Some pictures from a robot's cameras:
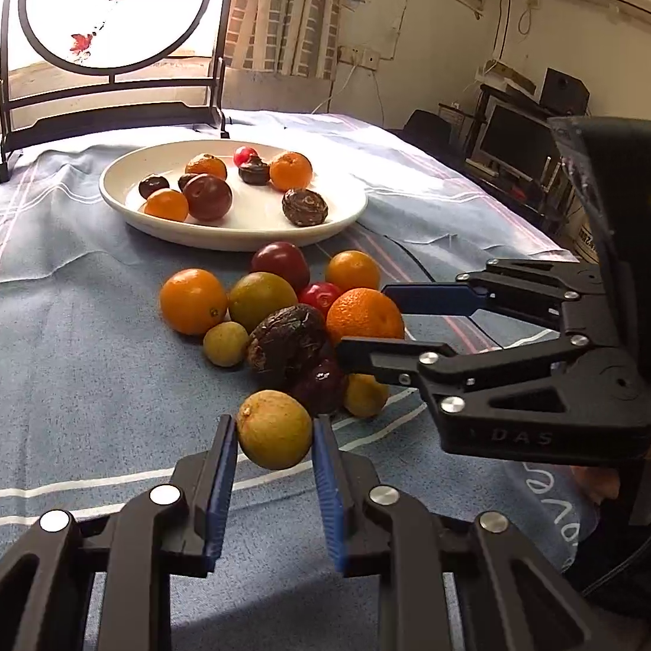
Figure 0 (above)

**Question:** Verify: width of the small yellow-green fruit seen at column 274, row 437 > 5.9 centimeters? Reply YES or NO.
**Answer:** NO

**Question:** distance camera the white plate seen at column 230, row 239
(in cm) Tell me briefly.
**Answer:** Roughly 24.2 centimeters from the viewpoint.

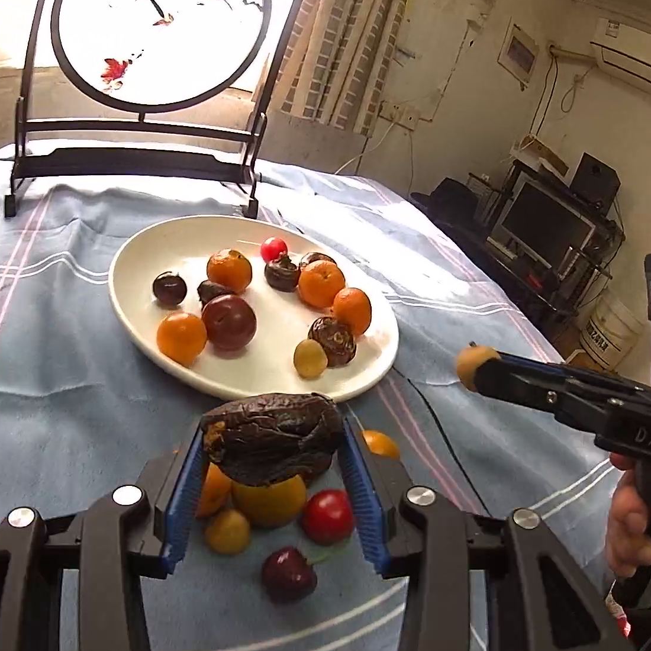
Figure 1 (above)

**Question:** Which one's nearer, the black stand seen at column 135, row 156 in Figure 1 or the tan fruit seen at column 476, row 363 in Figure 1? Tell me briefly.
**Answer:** Looks like the tan fruit.

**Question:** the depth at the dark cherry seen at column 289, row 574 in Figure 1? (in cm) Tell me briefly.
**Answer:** It's 15.0 centimeters away.

